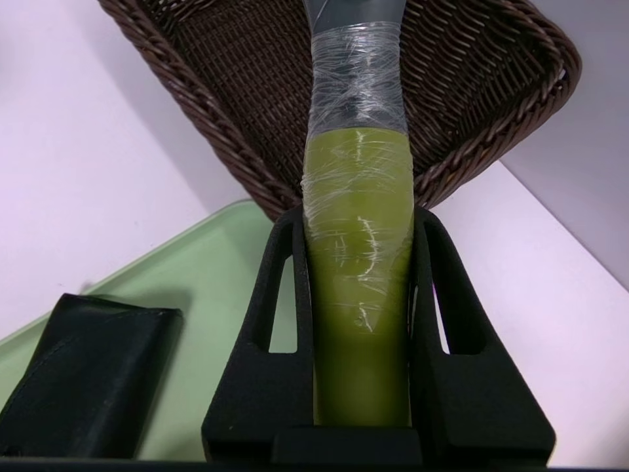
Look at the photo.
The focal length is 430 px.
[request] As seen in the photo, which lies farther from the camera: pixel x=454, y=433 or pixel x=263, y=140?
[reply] pixel x=263, y=140
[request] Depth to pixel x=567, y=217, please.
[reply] approximately 0.312m
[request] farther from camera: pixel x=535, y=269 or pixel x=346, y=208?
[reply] pixel x=535, y=269
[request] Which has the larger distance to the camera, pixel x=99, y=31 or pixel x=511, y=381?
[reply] pixel x=99, y=31
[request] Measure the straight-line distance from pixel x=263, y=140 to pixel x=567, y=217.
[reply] approximately 0.233m
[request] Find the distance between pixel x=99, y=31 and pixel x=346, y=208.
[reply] approximately 0.372m
